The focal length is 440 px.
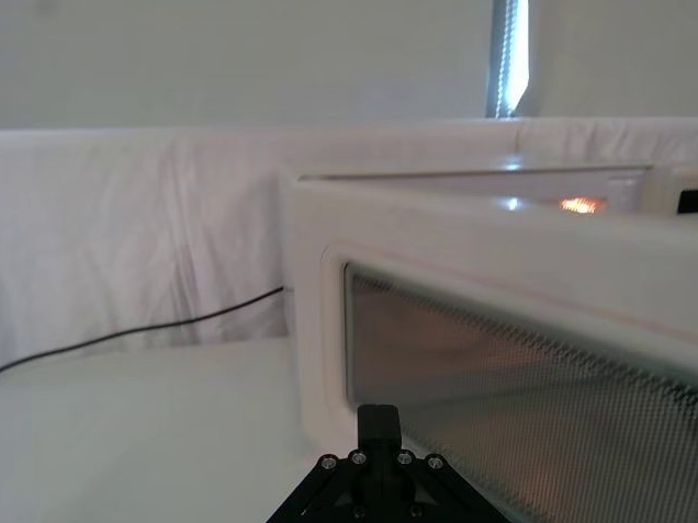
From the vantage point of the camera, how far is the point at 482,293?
0.735 feet

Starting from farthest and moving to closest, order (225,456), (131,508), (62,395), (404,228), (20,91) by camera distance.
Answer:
(20,91)
(62,395)
(225,456)
(131,508)
(404,228)

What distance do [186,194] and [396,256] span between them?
1.505ft

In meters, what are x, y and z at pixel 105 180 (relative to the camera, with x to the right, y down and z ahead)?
(-0.339, -0.114, 0.606)

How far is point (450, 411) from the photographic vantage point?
0.270m

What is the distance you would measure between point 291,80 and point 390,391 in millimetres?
723

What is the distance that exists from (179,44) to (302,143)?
0.371 m

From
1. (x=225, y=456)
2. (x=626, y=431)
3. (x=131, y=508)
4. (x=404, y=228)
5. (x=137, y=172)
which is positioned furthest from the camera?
(x=137, y=172)

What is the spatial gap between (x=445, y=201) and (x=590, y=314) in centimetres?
9.3

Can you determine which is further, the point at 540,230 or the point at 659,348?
the point at 540,230

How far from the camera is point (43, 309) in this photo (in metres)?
0.633

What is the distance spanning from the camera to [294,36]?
0.834 m

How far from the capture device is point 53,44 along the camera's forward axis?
76.8cm

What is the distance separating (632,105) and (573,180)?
755mm

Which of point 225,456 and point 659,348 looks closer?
point 659,348

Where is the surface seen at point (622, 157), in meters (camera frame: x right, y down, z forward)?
(0.469, -0.179, 0.736)

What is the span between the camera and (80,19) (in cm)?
76.2

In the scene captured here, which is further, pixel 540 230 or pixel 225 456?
pixel 225 456

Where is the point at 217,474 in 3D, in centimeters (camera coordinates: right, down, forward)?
(-11.8, 19.3, 39.2)

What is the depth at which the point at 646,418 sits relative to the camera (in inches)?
7.18

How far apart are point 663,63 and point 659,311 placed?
1.050 metres

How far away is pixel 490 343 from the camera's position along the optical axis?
0.770ft

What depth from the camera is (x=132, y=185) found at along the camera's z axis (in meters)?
0.614
